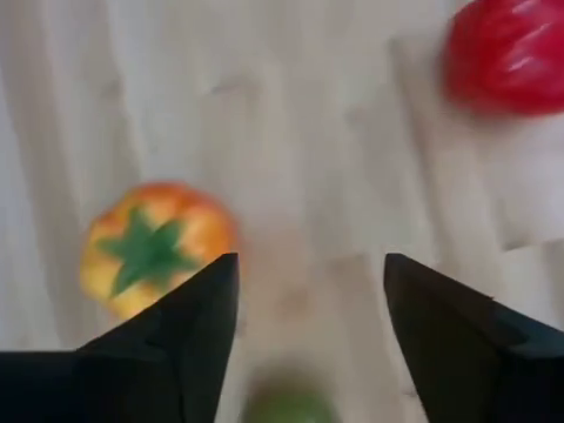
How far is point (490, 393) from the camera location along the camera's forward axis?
0.225 feet

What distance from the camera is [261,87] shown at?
25.0cm

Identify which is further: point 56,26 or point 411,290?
point 56,26

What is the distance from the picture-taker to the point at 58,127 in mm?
248

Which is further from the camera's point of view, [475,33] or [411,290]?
[475,33]

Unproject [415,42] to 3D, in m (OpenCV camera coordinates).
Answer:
(0.089, -0.112, 0.252)

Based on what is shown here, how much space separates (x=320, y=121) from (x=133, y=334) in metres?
0.209

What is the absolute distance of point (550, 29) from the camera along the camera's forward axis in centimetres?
18.3

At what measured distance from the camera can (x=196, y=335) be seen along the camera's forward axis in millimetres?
67

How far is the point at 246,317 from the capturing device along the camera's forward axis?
24.4 cm

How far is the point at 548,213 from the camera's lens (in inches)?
9.75

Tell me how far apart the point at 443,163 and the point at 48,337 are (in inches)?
10.92

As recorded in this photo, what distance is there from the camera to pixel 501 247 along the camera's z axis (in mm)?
247

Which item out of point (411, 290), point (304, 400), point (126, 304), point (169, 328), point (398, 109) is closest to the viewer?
point (169, 328)

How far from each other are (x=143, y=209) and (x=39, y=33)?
0.162 metres

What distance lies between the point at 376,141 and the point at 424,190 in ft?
0.147

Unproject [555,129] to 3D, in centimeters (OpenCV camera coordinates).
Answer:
(18.2, -5.4, 25.0)

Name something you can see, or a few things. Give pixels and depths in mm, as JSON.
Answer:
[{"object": "tomato", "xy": [153, 249], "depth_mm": 183}]
